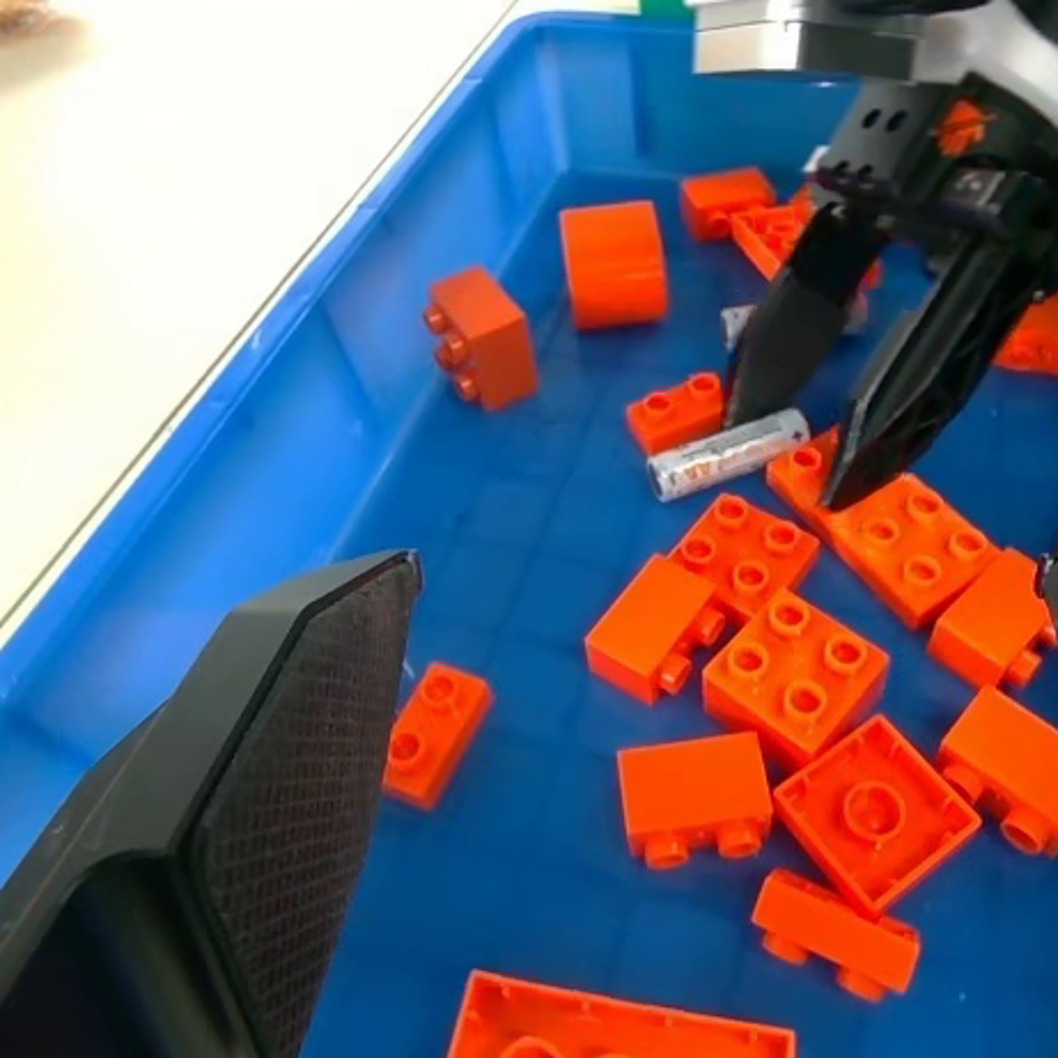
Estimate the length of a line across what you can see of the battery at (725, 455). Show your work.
Physical span ≈ 4.5 cm
Opposite edges: (653, 481), (806, 427)
Span in the image = √((806 - 653)² + (481 - 427)²) = 162 px
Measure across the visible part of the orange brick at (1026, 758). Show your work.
Physical span ≈ 2.1 cm
Opposite edges: (992, 811), (1049, 725)
Span in the image = √((1049 - 992)² + (811 - 725)²) = 103 px
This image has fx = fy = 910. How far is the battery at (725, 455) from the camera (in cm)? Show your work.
Depth = focal length × physical span / span in the image = 910 × 4.5 / 162 = 25.3 cm
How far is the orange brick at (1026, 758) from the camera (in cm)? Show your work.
Depth = focal length × physical span / span in the image = 910 × 2.1 / 103 = 18.6 cm
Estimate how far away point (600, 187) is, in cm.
34.5
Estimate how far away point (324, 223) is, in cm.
33.7
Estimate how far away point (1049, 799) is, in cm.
17.4
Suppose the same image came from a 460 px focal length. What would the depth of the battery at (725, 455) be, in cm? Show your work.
Depth = focal length × physical span / span in the image = 460 × 4.5 / 162 = 12.8 cm
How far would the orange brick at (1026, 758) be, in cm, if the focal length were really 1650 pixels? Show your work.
Depth = focal length × physical span / span in the image = 1650 × 2.1 / 103 = 33.6 cm
